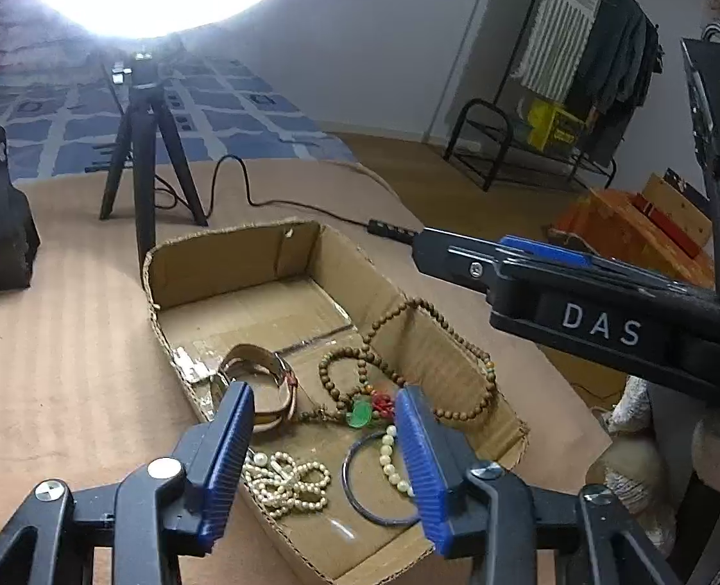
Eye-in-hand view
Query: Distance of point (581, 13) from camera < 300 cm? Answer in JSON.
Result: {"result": true}
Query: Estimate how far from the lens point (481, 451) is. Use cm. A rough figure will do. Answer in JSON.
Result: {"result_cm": 27}
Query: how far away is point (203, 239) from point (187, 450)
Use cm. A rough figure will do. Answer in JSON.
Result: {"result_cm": 23}
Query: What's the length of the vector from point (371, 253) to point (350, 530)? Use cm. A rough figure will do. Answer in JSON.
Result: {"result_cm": 31}
